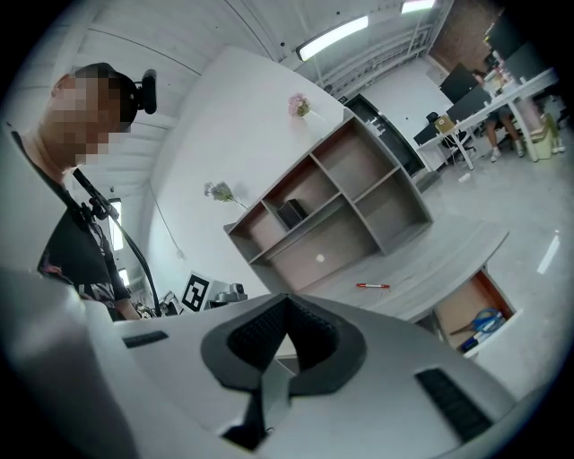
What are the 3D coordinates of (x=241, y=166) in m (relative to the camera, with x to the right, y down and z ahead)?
(-0.287, -0.405, 0.815)

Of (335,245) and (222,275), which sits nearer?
(335,245)

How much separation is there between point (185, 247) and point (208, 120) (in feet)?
4.17

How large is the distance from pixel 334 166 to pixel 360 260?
1.585ft

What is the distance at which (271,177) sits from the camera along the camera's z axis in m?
0.76

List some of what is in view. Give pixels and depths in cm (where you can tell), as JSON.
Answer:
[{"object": "open drawer", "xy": [475, 322]}, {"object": "pen", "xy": [375, 286], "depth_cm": 40.0}]

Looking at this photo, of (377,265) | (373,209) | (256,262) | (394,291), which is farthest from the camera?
(256,262)

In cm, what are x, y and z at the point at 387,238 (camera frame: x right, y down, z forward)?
(50.3, 5.3, 58.2)

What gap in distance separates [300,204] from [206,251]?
97.5cm

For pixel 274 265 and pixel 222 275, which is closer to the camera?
pixel 274 265

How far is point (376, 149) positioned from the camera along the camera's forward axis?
47.1 cm

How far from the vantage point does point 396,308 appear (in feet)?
0.88

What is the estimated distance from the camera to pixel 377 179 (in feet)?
1.79

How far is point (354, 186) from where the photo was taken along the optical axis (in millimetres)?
590

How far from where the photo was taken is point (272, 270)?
845 mm

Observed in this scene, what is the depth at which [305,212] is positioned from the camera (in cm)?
67.8

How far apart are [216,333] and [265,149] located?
0.86 metres

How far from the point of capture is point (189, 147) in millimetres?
966
